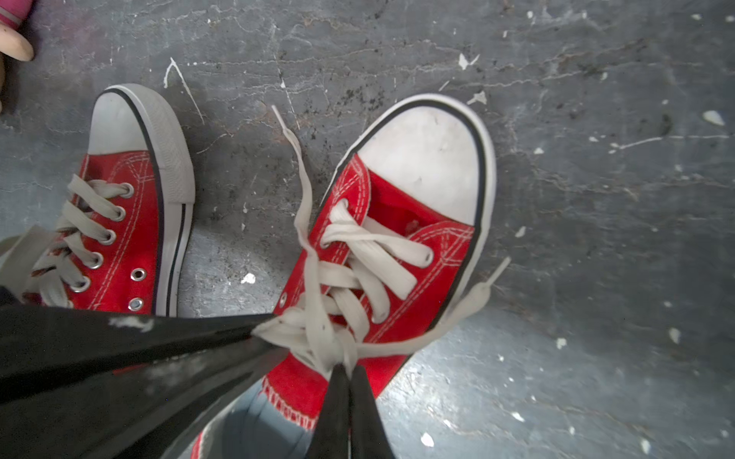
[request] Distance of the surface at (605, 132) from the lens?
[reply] About 14.3 cm.
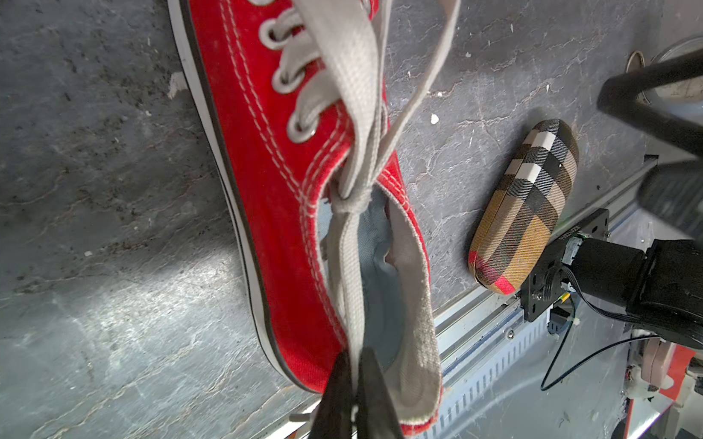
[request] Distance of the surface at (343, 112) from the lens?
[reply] About 7.6 cm.
